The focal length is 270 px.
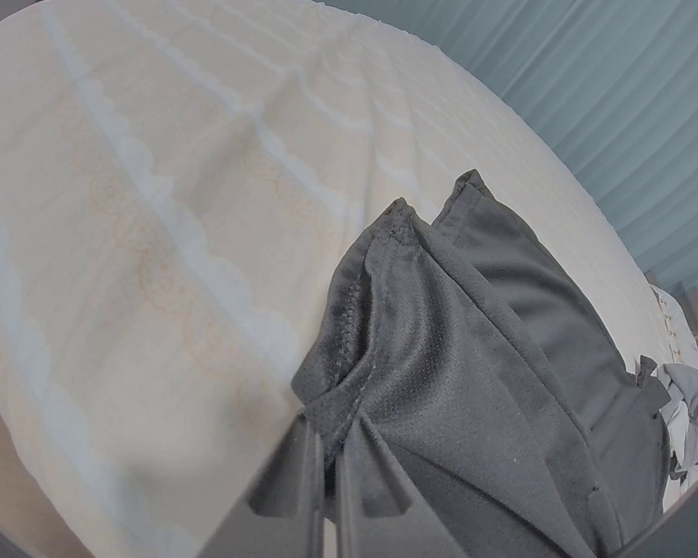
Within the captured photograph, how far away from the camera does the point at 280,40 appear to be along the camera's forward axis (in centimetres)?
24.8

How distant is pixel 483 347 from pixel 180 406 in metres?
0.154

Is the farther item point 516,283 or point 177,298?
point 516,283

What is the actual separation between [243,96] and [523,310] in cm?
25.0

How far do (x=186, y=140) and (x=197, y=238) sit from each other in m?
0.064

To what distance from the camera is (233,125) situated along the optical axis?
0.138m

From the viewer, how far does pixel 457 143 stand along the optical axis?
0.293 m

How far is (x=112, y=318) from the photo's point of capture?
0.075 meters

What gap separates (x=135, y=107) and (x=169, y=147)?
0.047m

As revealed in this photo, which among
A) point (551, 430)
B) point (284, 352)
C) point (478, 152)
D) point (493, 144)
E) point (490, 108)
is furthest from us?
point (490, 108)

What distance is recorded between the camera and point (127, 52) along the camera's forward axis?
0.133 metres

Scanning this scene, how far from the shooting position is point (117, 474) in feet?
0.188

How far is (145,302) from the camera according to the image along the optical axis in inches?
3.27

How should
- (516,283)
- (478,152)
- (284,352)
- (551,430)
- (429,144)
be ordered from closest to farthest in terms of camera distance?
(284,352), (551,430), (516,283), (429,144), (478,152)

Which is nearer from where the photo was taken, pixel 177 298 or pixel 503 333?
pixel 177 298

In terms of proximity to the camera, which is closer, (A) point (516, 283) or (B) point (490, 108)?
(A) point (516, 283)

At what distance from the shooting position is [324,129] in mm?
179

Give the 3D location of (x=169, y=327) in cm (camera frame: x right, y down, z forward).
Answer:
(-6.3, 1.8, 8.4)

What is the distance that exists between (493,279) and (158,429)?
20.4cm

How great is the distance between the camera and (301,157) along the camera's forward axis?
0.155 metres

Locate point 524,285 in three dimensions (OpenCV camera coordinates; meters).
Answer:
(0.141, 0.006, 0.199)

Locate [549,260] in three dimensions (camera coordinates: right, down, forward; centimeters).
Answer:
(20.0, -1.8, 23.9)

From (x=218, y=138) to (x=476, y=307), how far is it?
0.178m
